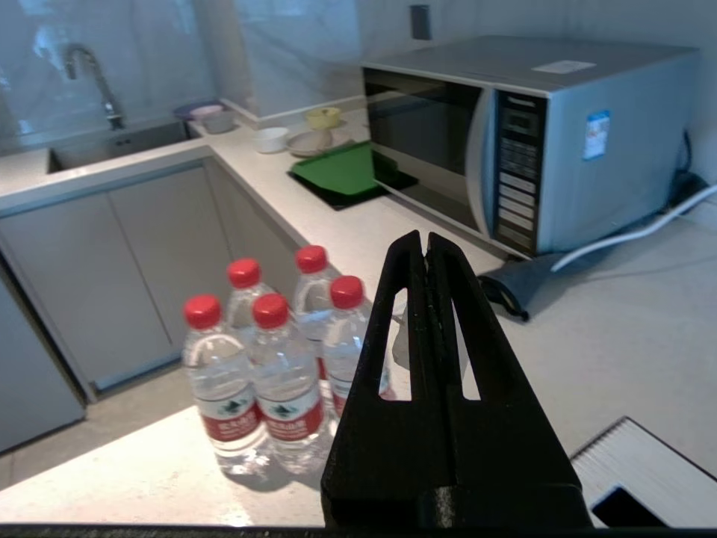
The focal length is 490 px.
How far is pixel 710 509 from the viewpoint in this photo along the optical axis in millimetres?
282

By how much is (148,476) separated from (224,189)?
1065 mm

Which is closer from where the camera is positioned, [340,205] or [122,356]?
[340,205]

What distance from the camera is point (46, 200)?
51.18 inches

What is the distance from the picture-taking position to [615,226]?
747 mm

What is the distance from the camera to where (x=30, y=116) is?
1614mm

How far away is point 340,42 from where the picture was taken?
59.41 inches

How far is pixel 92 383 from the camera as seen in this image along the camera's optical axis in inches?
60.95

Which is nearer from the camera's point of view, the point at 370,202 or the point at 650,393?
the point at 650,393

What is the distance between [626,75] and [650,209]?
24.9 cm

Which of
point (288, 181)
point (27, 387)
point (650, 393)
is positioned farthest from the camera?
point (27, 387)

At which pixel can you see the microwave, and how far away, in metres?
[530, 143], 0.630 metres

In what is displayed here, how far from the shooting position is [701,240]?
75.1 cm

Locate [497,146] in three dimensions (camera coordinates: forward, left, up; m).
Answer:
(0.681, -0.195, 0.172)

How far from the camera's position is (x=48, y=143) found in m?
1.65

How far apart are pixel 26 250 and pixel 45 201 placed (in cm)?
14.3

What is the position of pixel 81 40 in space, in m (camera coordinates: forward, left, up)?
(1.604, 0.877, 0.726)

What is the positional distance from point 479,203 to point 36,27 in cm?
154.6
